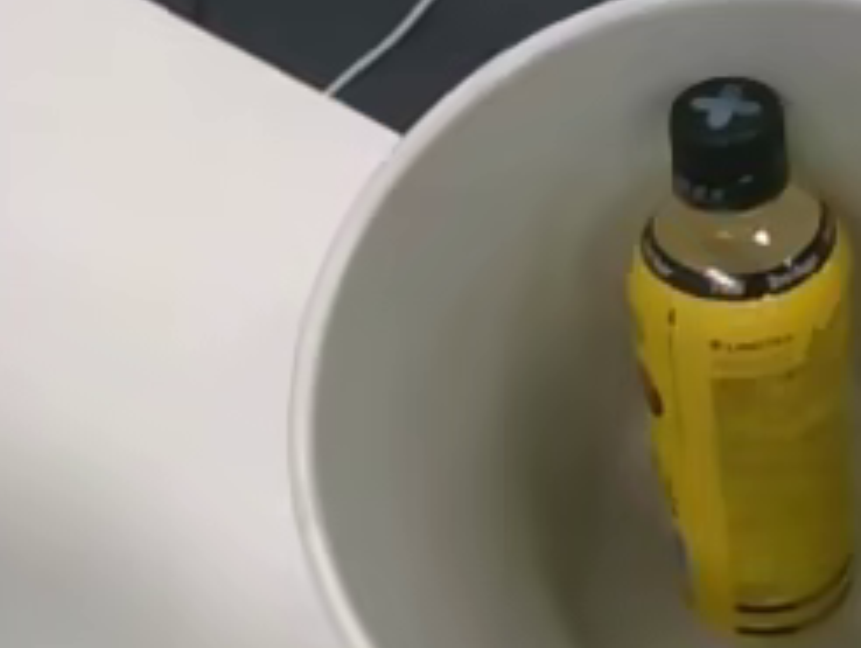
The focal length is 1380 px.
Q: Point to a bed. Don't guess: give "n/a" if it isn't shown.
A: n/a
